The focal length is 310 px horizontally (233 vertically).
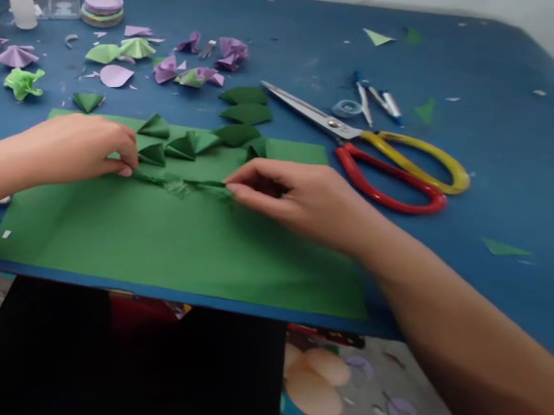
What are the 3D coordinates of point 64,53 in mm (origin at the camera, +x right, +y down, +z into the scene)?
(-221, -244, 288)

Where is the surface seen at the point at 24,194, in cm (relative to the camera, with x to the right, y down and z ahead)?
(-20.0, -0.4, 22.0)

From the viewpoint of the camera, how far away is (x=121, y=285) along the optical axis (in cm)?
23.8

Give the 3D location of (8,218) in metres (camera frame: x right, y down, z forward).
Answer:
(-0.204, 0.025, 0.206)

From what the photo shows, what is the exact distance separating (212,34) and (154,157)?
0.274 metres

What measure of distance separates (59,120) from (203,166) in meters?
0.159

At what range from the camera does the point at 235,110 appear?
357 millimetres

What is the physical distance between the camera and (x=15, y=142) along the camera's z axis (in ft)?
0.502

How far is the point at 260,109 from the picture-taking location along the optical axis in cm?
37.2

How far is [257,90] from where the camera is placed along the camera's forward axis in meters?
0.384

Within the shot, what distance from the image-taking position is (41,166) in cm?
16.1

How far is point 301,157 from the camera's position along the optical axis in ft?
1.239

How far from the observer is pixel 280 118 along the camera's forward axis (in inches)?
15.18

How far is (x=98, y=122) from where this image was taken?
195 millimetres

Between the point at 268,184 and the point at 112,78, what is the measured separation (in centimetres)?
22.6

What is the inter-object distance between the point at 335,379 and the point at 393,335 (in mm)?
875
